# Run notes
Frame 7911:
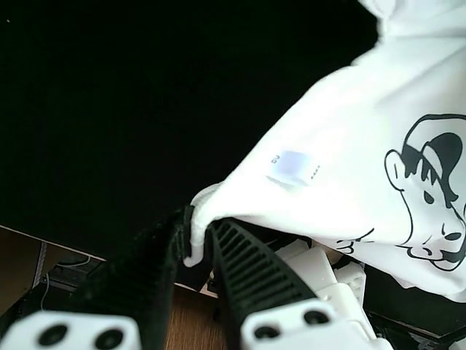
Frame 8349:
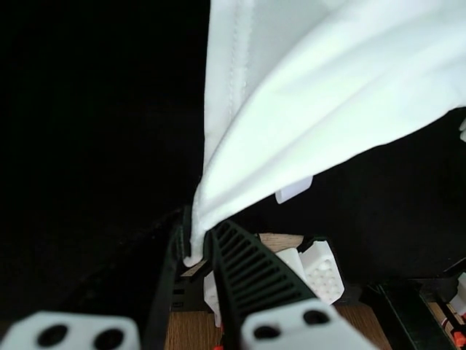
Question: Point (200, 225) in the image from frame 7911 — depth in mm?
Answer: 123

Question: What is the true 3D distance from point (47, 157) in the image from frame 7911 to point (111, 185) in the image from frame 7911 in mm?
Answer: 52

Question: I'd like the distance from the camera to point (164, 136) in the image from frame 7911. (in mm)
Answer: 236

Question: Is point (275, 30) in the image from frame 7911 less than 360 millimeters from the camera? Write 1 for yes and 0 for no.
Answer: 1

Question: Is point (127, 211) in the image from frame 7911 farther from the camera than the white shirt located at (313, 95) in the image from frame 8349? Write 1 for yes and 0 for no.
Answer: 1

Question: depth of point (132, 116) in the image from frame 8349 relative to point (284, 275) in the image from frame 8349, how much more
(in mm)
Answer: 65

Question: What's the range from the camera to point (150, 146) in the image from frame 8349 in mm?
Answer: 170

